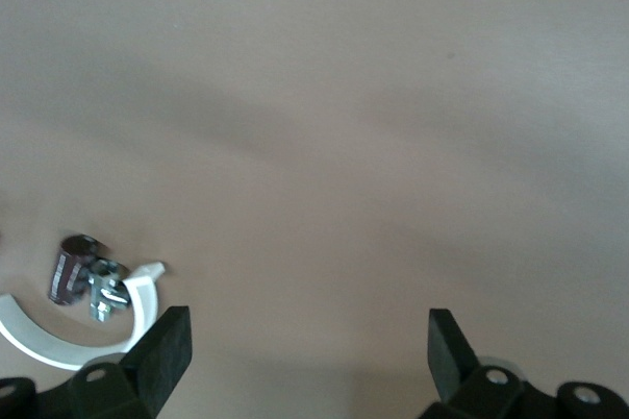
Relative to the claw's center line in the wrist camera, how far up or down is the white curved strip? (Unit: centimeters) 13.7cm down.
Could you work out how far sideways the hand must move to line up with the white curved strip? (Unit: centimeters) 26.2cm to the left.
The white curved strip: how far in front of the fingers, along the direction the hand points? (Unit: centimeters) ~22.7cm.
